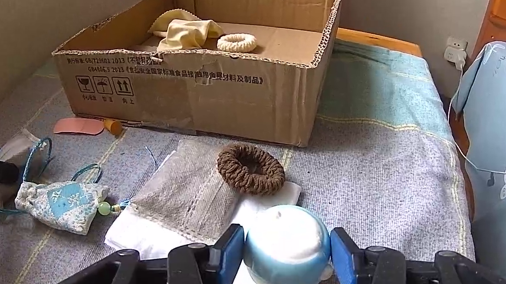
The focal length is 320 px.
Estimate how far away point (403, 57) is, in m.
0.422
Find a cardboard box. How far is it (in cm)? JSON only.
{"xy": [263, 94], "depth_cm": 23.3}
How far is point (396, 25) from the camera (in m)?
1.151
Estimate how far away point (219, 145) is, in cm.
26.8
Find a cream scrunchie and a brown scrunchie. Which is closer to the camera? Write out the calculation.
Cream scrunchie: at (234, 41), depth ≈ 37.1 cm
Brown scrunchie: at (261, 176), depth ≈ 21.7 cm
Compare the depths: 21.7 < 37.1
Answer: brown scrunchie
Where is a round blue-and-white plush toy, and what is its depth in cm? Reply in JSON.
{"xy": [287, 241], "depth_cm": 12.9}
